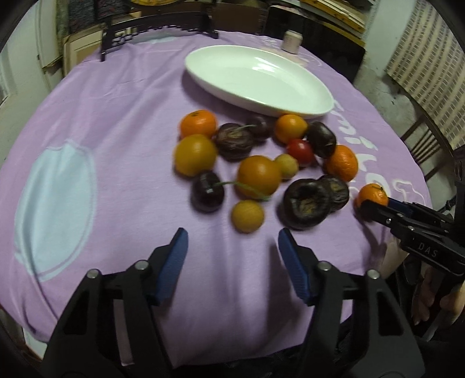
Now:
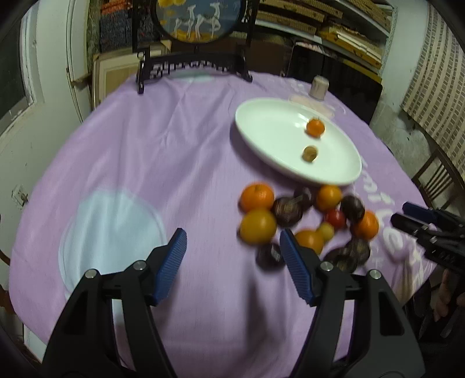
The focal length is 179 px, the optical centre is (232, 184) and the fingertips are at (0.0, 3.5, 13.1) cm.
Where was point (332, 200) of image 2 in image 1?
[294, 128]
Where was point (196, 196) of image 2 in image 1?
[133, 132]
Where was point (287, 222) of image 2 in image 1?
[231, 149]
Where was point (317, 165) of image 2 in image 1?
[277, 96]
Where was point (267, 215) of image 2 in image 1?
[204, 139]
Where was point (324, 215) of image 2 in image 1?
[285, 147]
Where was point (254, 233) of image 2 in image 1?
[186, 160]
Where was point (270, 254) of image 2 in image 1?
[201, 185]
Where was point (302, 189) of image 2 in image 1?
[254, 116]
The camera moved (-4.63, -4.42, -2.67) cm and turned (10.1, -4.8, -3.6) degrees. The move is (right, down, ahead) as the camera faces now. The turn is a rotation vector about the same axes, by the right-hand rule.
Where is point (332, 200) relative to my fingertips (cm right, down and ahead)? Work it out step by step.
Same point in image 1: (294, 128)
Lens distortion: too large to triangulate
Depth: about 20.8 cm
Right of the camera: about 13.1 cm
Down from the camera: about 2.0 cm
Offset = (right, down, depth) - fingertips = (13.1, 2.0, 20.8) - (0.0, 3.5, 13.1) = (13.1, -1.5, 7.7) cm
Between the fingers? no
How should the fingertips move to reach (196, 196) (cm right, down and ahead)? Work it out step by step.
Same point in image 1: (133, 132)
Lens distortion: too large to triangulate
Depth: about 20.7 cm
Right of the camera = (x - centre x) * depth / focal length = (196 - 232) * 20.7 / 179 = -4.2 cm
Down from the camera = (y - centre y) * depth / focal length = (196 - 184) * 20.7 / 179 = 1.4 cm
Offset = (right, down, depth) - fingertips = (-4.2, 1.4, 20.7) - (0.0, 3.5, 13.1) = (-4.2, -2.1, 7.6) cm
Between the fingers? no
